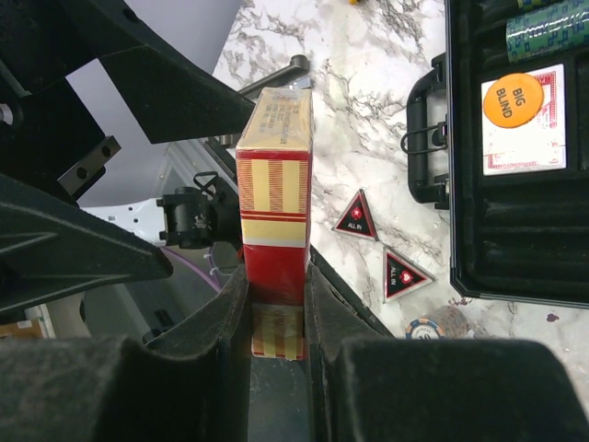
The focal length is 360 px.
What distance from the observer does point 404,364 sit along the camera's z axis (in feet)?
0.10

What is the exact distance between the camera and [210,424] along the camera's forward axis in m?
0.06

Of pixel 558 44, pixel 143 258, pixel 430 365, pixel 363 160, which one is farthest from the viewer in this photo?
pixel 363 160

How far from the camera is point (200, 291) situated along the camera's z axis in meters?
0.70

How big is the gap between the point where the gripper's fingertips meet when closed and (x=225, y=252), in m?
0.52

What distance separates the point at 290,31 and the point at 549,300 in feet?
1.62

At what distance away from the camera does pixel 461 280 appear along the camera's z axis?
1.116ft

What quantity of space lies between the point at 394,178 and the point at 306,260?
34.6 cm

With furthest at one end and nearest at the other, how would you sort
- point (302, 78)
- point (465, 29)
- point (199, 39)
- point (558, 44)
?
point (199, 39)
point (302, 78)
point (465, 29)
point (558, 44)

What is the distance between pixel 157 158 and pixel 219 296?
2.513 feet

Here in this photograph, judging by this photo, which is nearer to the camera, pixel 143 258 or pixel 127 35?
pixel 143 258

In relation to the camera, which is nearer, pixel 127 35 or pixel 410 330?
pixel 127 35

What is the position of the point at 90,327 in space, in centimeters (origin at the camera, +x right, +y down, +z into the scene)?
(-48.3, 24.2, 83.5)

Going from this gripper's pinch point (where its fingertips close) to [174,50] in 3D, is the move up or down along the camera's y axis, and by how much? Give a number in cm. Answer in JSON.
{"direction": "up", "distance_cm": 10.5}

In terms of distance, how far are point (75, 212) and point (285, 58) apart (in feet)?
1.70

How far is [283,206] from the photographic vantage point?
0.10 meters

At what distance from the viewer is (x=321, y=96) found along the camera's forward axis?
0.51m

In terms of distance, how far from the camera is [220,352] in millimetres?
61

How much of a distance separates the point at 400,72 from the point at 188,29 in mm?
427

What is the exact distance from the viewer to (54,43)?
0.16 metres

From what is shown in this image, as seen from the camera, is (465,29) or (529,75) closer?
(529,75)

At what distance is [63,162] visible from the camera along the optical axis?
172mm

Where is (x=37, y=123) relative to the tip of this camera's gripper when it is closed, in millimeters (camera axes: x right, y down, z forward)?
(-112, -65, 13)

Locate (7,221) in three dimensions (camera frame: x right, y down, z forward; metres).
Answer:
(-0.090, -0.001, 0.110)

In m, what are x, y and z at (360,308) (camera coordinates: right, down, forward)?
(0.082, 0.111, 0.473)

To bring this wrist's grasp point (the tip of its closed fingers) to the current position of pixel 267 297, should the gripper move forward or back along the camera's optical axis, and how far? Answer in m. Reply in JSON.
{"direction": "back", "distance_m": 0.024}

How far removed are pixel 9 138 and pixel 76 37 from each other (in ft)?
0.20
